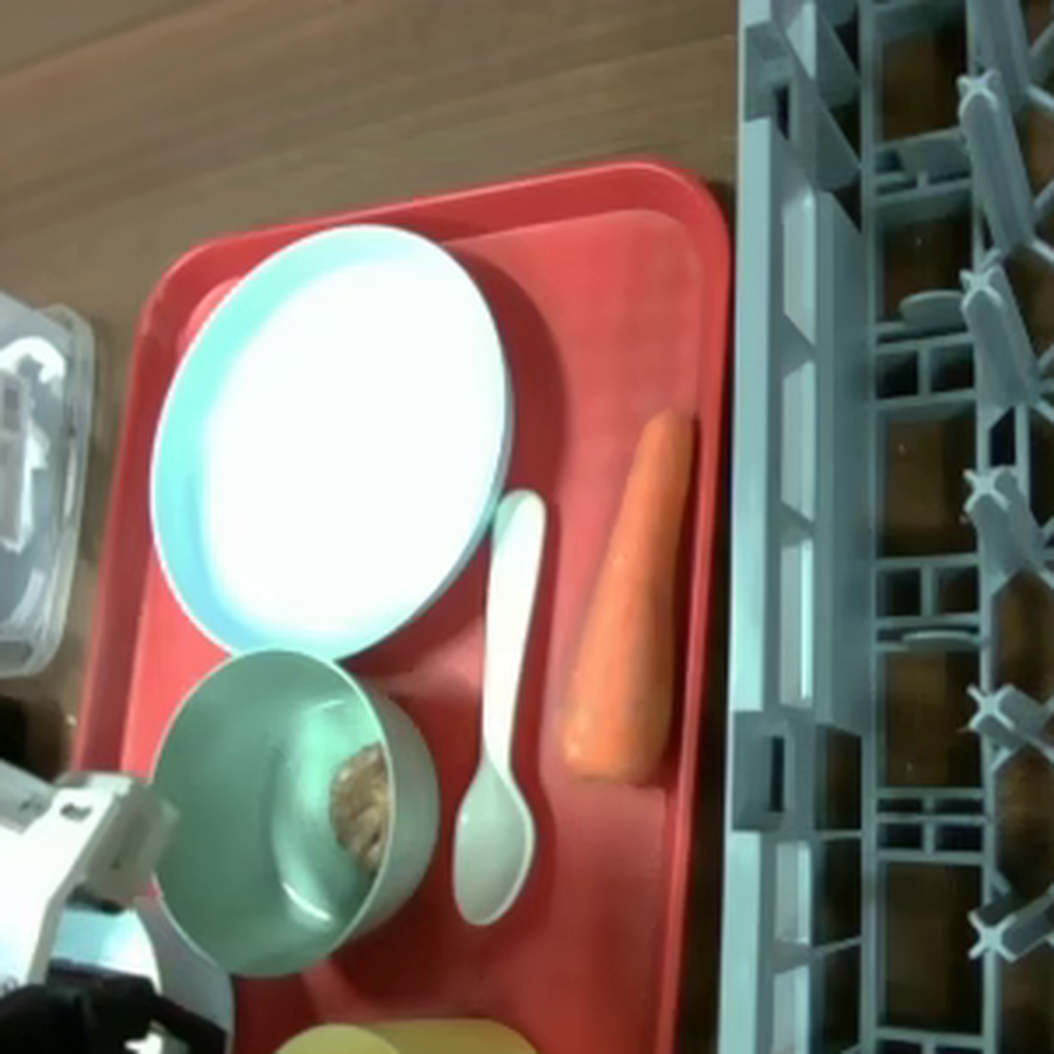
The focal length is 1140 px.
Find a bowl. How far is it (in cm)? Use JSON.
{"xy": [274, 894], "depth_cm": 44.4}
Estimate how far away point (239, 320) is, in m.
0.51
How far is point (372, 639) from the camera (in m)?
0.44
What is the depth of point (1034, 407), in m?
0.34
